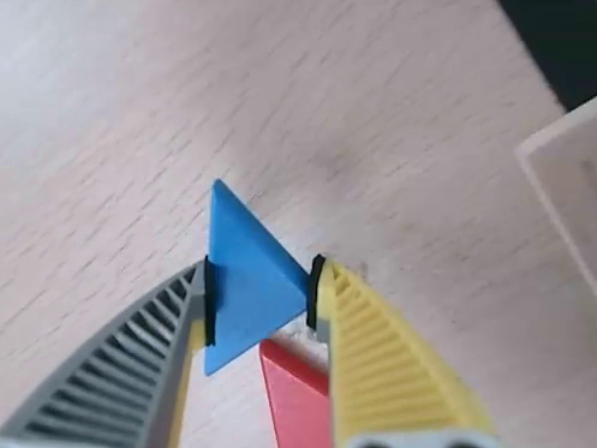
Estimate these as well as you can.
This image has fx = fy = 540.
(1) Work out how much farther the point at [575, 357] lies from the camera than the blue triangle located at [245, 264] does.
Solution: 4.3 centimetres
(2) Guess how far the point at [221, 60] is from the lens.
Solution: 13.2 centimetres
(3) Guess how far the point at [569, 172] is from the lens.
Solution: 13.8 centimetres
